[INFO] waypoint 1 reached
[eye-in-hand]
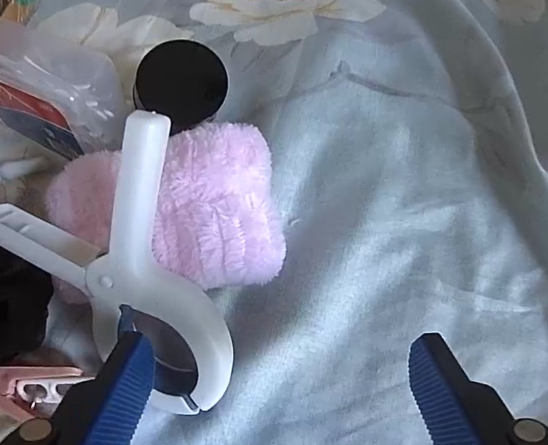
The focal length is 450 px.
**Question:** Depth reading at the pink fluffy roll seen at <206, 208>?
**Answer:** 13.1 centimetres

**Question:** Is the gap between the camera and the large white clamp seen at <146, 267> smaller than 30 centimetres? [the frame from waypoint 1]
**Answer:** yes

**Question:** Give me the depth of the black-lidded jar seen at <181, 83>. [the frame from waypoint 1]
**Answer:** 15.2 centimetres

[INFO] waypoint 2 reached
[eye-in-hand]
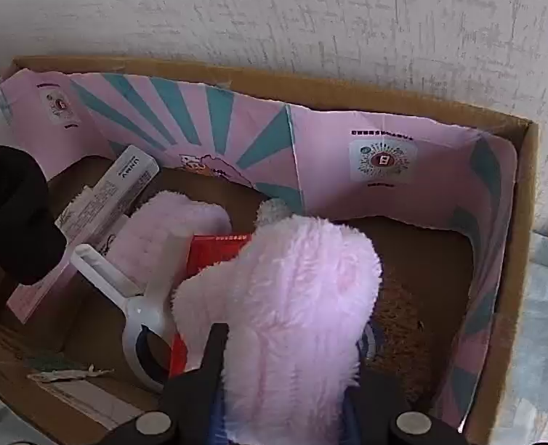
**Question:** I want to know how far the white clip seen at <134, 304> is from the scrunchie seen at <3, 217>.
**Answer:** 7.6 centimetres

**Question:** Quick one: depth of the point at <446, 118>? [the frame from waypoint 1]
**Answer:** 18.5 centimetres

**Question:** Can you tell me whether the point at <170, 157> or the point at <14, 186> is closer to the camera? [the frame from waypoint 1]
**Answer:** the point at <170, 157>

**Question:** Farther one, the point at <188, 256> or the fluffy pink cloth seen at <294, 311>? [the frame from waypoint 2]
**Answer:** the point at <188, 256>

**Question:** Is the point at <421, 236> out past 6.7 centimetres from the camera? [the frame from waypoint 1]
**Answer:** yes

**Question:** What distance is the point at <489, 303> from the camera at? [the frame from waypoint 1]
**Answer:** 15.3 centimetres

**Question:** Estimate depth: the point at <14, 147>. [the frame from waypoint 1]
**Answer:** 18.1 centimetres

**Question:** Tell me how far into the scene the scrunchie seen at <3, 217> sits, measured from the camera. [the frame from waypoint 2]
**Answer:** 18.0 centimetres

